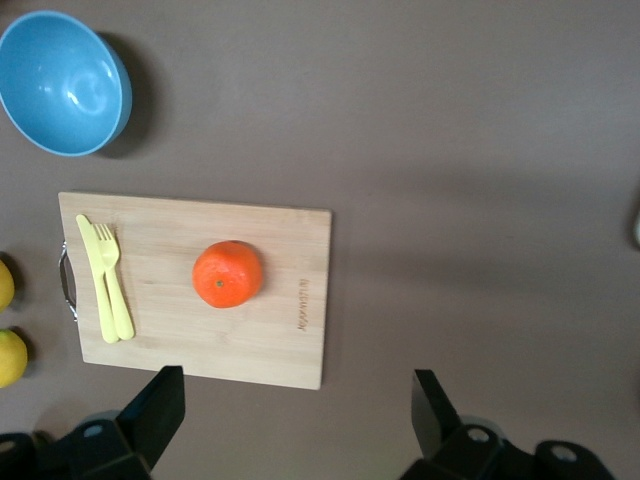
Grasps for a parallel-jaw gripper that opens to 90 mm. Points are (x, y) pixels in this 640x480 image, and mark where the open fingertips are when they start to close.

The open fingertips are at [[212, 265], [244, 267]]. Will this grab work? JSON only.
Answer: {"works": false, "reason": "too_narrow"}

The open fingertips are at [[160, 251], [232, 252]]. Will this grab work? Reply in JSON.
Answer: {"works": false, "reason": "finger_hits_object"}

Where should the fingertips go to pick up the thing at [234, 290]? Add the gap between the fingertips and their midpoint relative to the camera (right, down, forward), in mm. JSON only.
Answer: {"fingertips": [[198, 246], [259, 298]], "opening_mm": 90, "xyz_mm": [-106, 32, 439]}

